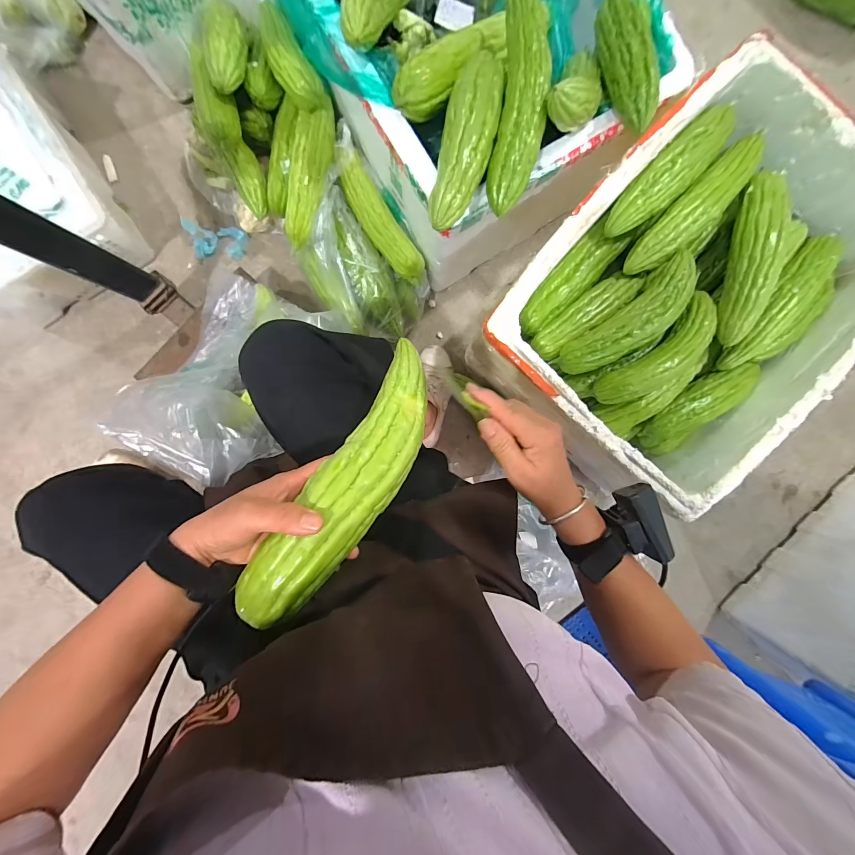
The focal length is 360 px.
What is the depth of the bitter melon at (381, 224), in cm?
67.4
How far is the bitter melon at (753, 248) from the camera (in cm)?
57.4
